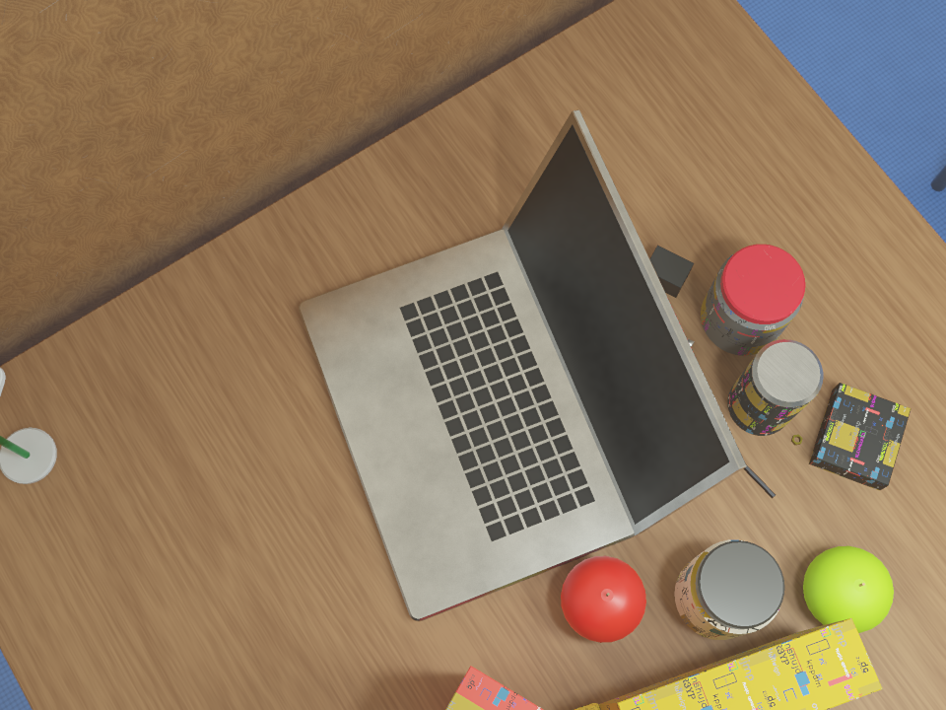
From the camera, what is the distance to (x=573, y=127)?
1.041m

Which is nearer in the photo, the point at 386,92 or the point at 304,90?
the point at 304,90

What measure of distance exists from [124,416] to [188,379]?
0.246 ft

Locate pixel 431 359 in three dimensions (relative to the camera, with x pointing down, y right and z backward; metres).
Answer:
(0.005, -0.043, -1.181)

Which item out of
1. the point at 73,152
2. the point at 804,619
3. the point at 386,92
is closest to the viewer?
the point at 73,152

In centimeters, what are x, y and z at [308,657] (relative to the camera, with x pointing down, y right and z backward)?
(29.2, -15.9, -110.6)

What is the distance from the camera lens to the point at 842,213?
124.0cm

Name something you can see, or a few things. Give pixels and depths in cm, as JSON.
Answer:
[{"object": "laptop", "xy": [519, 391], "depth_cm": 117.1}, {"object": "jar", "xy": [729, 590], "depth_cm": 100.7}]

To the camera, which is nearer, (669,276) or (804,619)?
(804,619)

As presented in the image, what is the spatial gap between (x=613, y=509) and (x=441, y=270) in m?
0.307

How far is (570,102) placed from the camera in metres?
1.284

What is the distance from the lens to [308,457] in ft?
3.823

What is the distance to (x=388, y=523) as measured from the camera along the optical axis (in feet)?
3.714

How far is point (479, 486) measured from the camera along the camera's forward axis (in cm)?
114.2

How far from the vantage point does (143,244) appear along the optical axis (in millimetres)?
1231

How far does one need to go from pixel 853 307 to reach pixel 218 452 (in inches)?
26.80

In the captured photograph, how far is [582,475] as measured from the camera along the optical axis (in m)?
1.143

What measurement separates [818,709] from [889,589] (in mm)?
181
